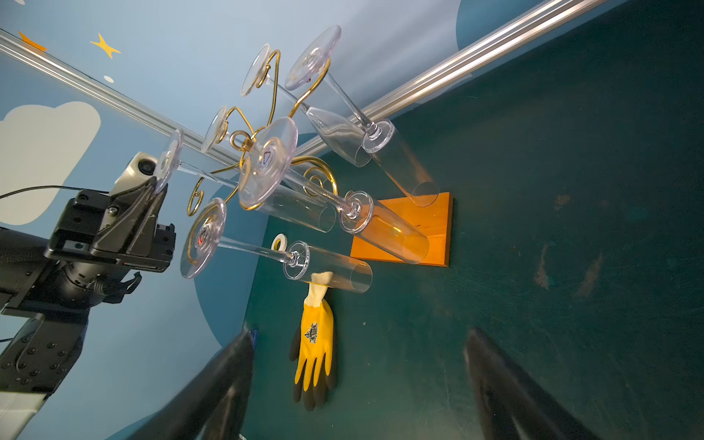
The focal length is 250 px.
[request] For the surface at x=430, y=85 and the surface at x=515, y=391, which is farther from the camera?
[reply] the surface at x=430, y=85
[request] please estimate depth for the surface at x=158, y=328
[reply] 681 mm
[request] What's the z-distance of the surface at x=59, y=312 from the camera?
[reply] 281 mm
